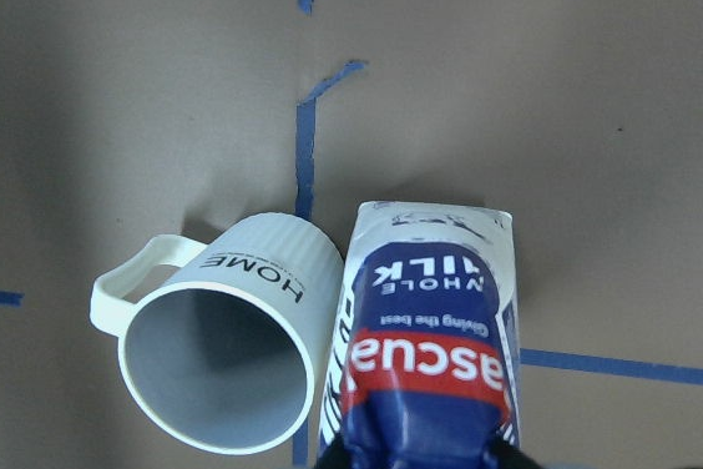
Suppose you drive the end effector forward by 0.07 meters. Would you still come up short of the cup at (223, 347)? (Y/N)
Y
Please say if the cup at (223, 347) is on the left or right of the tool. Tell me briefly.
To center on the cup at (223, 347), the arm must translate left.
